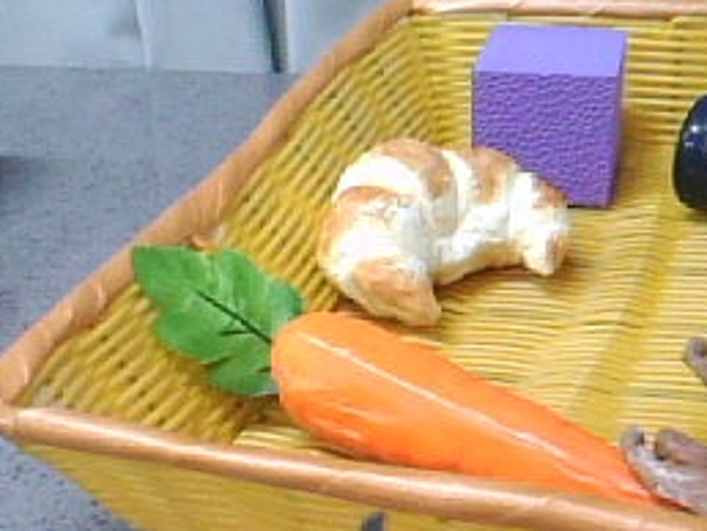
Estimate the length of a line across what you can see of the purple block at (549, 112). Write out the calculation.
Physical span ≈ 5.9 cm
Edges: (475, 108), (620, 117)
Span in the image = √((620 − 475)² + (117 − 108)²) = 145 px
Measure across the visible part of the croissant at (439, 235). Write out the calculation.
Physical span ≈ 9.4 cm
Edges: (324, 222), (563, 249)
Span in the image = √((563 − 324)² + (249 − 222)²) = 241 px
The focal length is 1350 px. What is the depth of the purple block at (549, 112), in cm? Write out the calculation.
Distance = focal length × physical span / span in the image = 1350 × 5.9 / 145 = 54.9 cm
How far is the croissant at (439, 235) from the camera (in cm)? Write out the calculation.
Distance = focal length × physical span / span in the image = 1350 × 9.4 / 241 = 52.7 cm
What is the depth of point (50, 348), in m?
0.394
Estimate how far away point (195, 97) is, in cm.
78.6
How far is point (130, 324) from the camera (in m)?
0.429
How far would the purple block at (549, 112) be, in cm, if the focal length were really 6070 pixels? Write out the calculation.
Distance = focal length × physical span / span in the image = 6070 × 5.9 / 145 = 247.0 cm
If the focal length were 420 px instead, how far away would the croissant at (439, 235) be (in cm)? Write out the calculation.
Distance = focal length × physical span / span in the image = 420 × 9.4 / 241 = 16.4 cm
